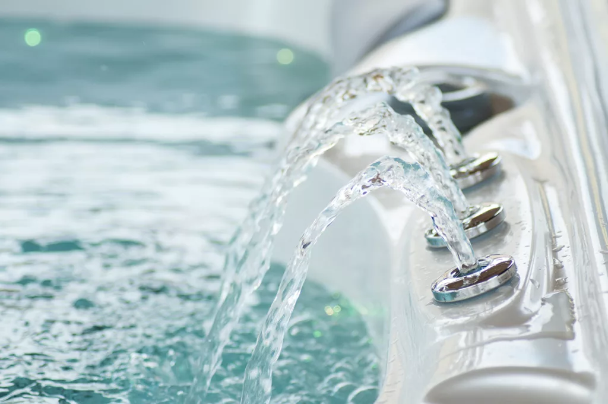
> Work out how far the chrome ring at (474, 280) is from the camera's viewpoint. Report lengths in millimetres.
Roughly 645mm
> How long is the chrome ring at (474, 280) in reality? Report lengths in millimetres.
Roughly 49mm
